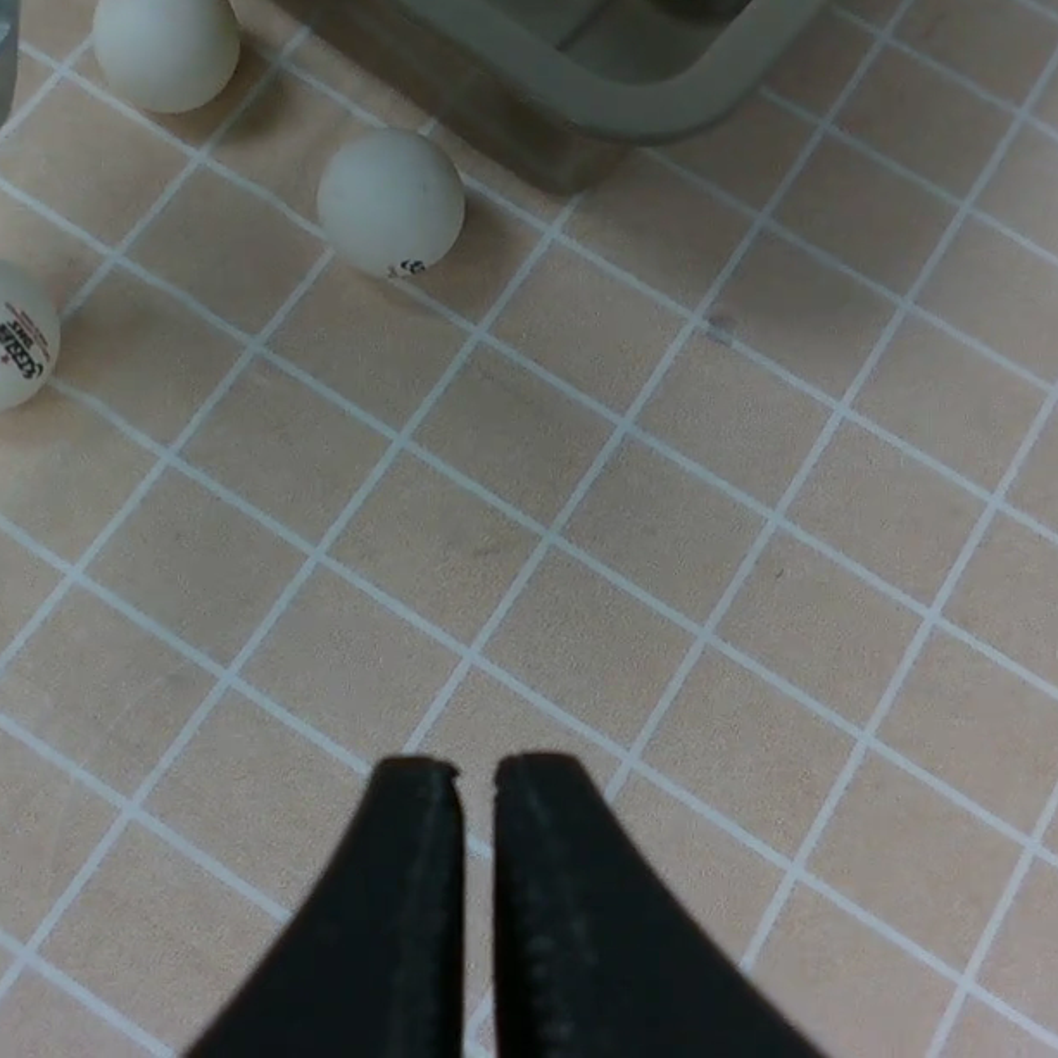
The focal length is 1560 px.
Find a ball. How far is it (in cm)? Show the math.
Pixel: (163, 25)
Edges: (98, 64), (231, 11)
Size in the image = sqrt((231 - 98)**2 + (64 - 11)**2) = 143 px
True size ~ 3.9 cm
Depth = focal length * true size / size in the image = 1560 * 3.9 / 143 = 42.5 cm
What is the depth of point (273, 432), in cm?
41.8
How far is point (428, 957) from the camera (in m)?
0.09
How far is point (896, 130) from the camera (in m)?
0.47
